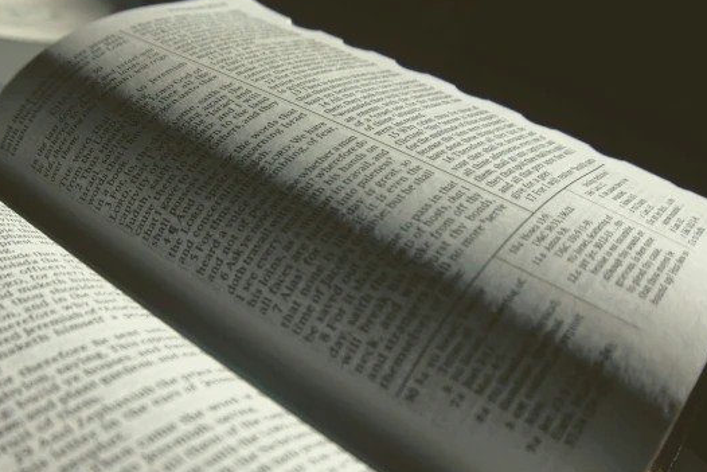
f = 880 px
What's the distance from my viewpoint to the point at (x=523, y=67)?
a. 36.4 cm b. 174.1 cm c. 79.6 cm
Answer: a. 36.4 cm
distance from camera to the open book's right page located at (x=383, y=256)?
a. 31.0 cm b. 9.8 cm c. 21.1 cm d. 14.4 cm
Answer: c. 21.1 cm
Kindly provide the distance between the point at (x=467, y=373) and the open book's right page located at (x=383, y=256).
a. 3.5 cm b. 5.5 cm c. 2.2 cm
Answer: a. 3.5 cm
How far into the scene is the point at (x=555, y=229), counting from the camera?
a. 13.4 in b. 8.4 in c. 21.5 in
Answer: b. 8.4 in
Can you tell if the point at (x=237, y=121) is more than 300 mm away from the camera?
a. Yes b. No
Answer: b. No
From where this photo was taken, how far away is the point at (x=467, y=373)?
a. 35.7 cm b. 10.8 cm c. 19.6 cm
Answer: c. 19.6 cm
